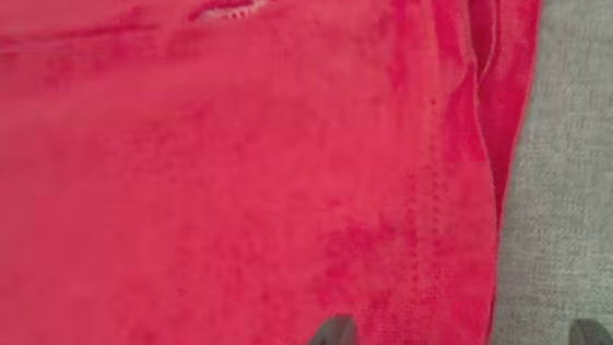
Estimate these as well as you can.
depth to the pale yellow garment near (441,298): not found
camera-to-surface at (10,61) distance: 7.3 in
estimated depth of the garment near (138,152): 6.2 in
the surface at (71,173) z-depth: 6.6 in
